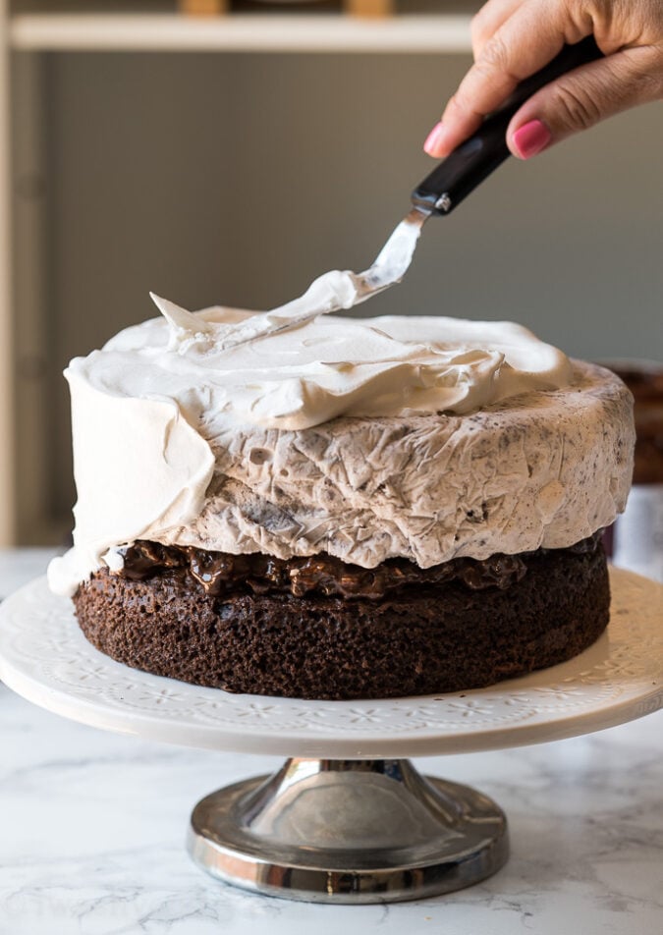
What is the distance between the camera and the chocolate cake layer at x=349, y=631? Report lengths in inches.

Around 31.6 in.

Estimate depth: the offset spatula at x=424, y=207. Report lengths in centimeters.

Approximately 89.9 cm.

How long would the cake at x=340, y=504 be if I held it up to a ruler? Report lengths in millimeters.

Somewhere around 214 mm.

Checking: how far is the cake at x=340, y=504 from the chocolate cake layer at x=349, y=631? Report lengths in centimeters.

It comes to 5.2 cm.

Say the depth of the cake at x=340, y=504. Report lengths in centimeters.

It's about 78.7 cm away.

